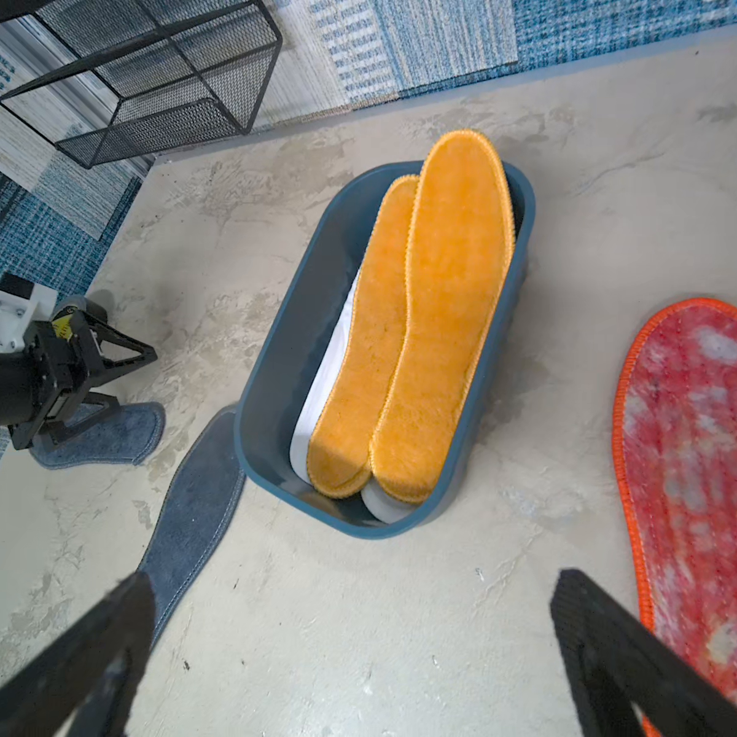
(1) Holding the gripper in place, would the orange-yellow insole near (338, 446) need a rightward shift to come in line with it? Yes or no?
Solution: yes
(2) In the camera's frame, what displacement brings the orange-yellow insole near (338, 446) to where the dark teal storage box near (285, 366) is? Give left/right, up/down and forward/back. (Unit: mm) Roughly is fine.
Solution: left 43; up 54; forward 26
